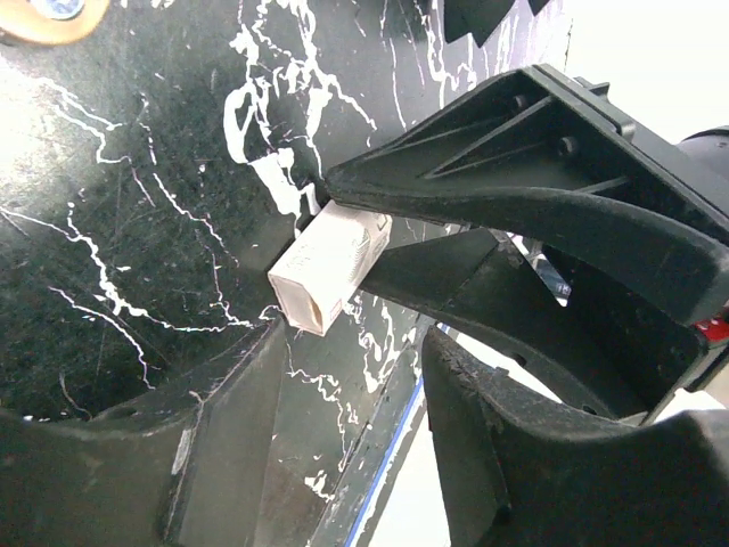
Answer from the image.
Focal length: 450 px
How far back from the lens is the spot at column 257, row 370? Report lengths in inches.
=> Its depth is about 4.4 inches.
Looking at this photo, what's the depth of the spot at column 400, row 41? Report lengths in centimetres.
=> It's roughly 19.9 centimetres from the lens.
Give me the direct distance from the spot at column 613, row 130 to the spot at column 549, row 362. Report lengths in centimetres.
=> Somewhere around 8.0 centimetres.
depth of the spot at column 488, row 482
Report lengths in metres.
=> That's 0.073 metres.
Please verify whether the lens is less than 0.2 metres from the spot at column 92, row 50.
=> Yes.
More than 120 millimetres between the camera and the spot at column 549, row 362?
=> Yes.
